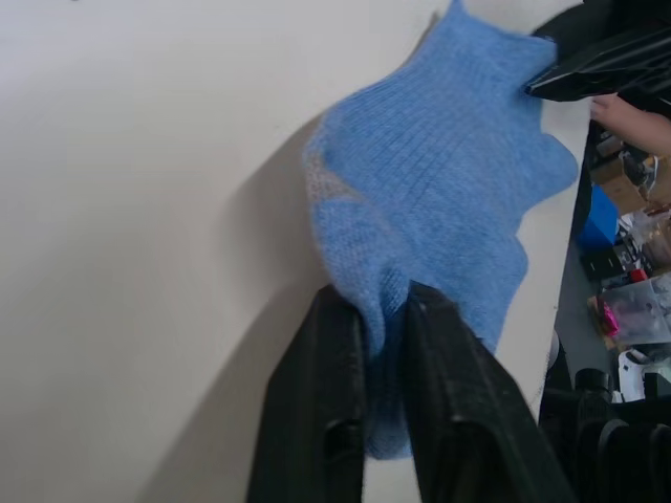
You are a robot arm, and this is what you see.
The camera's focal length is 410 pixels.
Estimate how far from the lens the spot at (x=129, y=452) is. about 0.067 m
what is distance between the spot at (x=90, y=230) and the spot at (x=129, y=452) about 0.038 m
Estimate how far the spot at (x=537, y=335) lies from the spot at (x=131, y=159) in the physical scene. about 0.137 m
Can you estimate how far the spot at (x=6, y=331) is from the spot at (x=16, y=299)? about 0.005 m
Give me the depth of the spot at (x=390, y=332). about 0.078 m
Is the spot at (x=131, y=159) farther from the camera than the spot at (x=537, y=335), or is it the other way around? the spot at (x=537, y=335)
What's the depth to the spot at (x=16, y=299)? about 0.064 m
